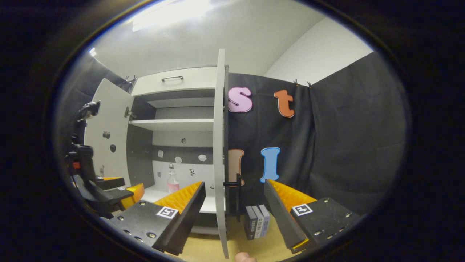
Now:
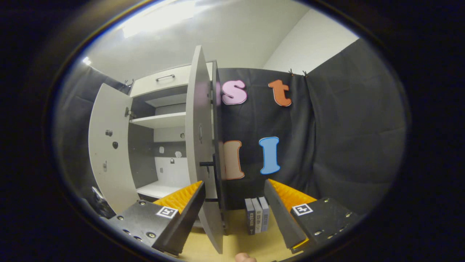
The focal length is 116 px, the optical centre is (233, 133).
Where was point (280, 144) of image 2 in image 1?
[281, 155]
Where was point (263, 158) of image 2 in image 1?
[264, 167]
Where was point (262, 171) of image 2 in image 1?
[262, 179]
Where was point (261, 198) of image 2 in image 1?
[261, 206]
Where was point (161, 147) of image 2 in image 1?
[160, 151]
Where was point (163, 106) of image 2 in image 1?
[164, 107]
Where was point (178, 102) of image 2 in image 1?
[181, 105]
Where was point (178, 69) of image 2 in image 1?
[186, 71]
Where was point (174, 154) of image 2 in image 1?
[174, 159]
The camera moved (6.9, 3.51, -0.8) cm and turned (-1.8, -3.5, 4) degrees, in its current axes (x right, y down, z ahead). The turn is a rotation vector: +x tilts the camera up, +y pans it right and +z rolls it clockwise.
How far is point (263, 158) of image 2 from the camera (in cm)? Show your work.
Same point in image 1: (264, 167)
Lens distortion: too large to triangulate
Estimated depth: about 74.8 cm
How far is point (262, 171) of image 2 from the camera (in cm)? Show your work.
Same point in image 1: (262, 179)
Lens distortion: too large to triangulate
Estimated depth: about 74.0 cm
